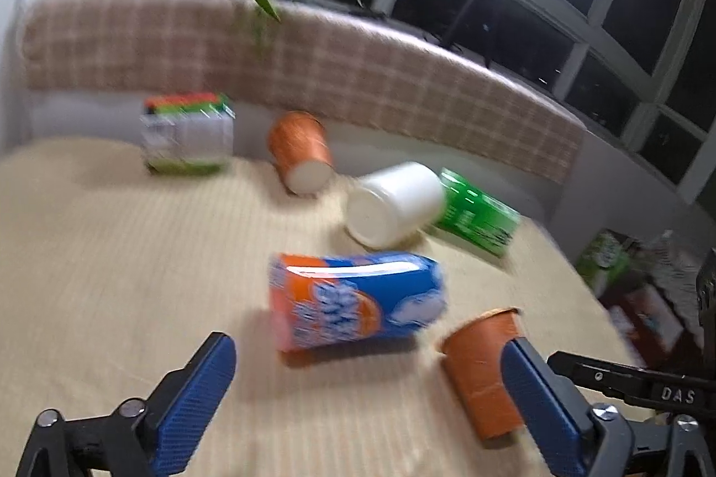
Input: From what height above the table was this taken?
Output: 0.213 m
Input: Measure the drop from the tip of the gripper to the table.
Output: 0.109 m
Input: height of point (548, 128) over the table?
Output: 0.159 m
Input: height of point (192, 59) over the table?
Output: 0.111 m
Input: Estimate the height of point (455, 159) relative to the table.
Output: 0.047 m
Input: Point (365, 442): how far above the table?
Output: 0.000 m
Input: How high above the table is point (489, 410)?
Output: 0.025 m
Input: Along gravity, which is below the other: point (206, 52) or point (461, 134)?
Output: point (461, 134)
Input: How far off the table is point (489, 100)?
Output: 0.157 m
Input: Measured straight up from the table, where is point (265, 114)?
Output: 0.050 m
